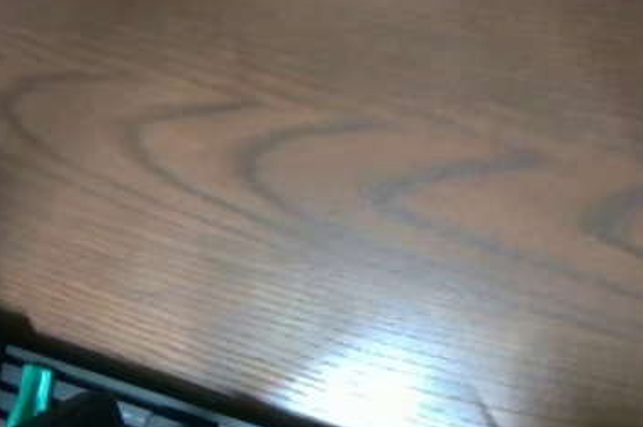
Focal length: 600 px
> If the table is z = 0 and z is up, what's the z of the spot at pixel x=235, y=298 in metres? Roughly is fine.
about 0.00 metres
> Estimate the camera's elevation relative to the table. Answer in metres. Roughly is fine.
about 0.38 metres
